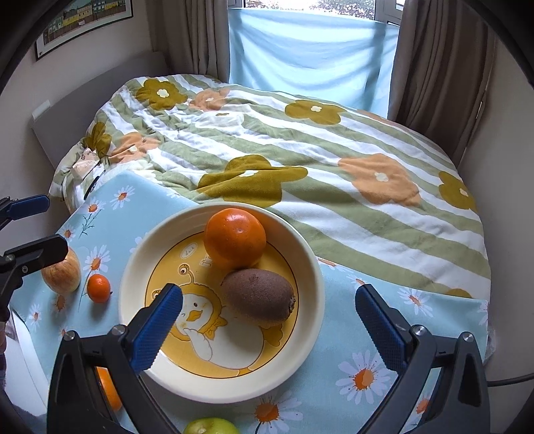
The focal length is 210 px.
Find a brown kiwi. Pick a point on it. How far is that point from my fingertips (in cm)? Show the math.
Where the fingertips would meet: pixel (269, 284), depth ≈ 12.9 cm
Brown kiwi: pixel (259, 297), depth ≈ 15.8 cm
Forward = object depth - fingertip depth = 15.8 - 12.9 = 2.9 cm
Right of the fingertips ≈ -0.8 cm
Down from the fingertips ≈ 1.9 cm
Distance = √(forward² + right² + down²) = √(2.9² + (-0.8)² + 1.9²) = 3.6 cm
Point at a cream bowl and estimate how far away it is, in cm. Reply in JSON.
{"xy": [307, 267], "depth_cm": 18.5}
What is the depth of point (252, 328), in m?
0.174
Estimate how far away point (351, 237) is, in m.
0.458
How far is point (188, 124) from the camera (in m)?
0.812
